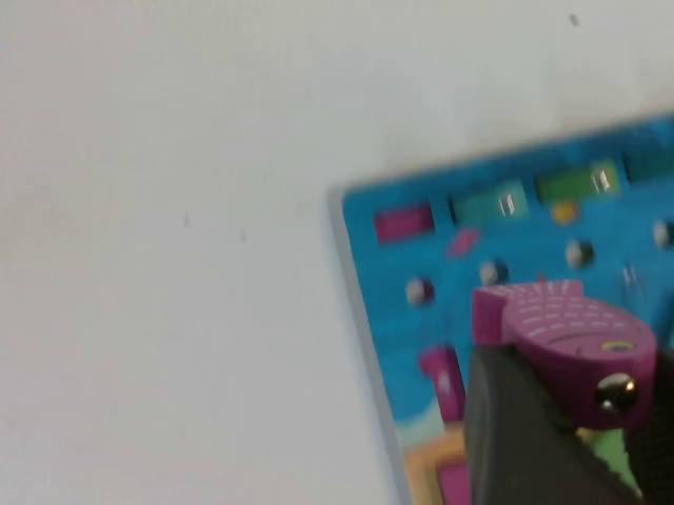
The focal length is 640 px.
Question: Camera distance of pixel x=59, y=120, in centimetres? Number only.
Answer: 28

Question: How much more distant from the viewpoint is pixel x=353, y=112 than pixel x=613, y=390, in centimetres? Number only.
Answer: 18

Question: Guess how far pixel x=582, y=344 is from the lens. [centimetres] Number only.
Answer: 10

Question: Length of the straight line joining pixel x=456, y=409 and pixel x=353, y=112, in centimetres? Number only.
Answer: 14

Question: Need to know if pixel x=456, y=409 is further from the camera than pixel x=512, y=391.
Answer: Yep.

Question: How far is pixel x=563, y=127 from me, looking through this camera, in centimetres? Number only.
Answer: 28

